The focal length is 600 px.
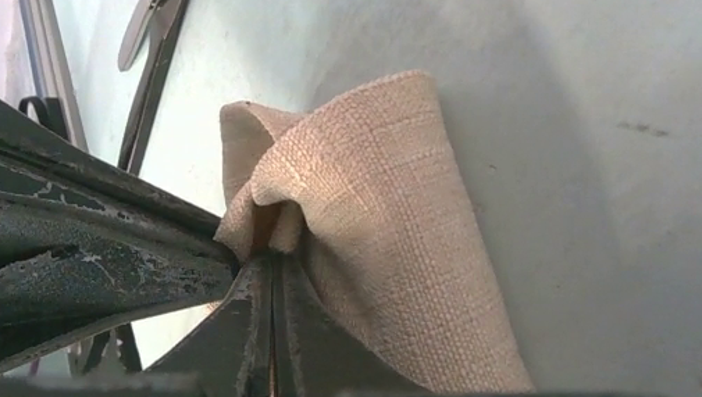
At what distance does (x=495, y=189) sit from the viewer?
0.391 ft

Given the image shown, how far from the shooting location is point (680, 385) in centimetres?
9.5

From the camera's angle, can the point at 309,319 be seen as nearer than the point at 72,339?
Yes

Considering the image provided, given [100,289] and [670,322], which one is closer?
[670,322]

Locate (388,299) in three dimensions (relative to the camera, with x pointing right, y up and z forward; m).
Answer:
(0.006, -0.018, 0.111)

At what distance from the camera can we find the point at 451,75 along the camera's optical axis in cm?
12.7

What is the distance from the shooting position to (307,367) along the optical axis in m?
0.079

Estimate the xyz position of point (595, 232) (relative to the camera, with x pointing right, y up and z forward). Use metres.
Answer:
(0.040, -0.006, 0.104)

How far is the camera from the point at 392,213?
0.109 m

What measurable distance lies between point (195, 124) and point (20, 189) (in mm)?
127

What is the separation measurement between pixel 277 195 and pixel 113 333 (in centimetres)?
26.1

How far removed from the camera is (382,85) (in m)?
0.112

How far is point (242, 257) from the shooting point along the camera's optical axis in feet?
0.425

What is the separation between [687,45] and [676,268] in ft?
0.107

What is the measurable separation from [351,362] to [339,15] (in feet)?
0.332

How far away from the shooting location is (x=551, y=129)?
0.359ft

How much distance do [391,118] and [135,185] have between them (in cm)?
5.5

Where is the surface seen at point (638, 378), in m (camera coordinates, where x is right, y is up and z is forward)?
(0.045, -0.028, 0.100)

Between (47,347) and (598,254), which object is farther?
(47,347)

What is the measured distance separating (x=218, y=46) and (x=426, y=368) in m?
0.147

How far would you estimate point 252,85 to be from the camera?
0.193 meters
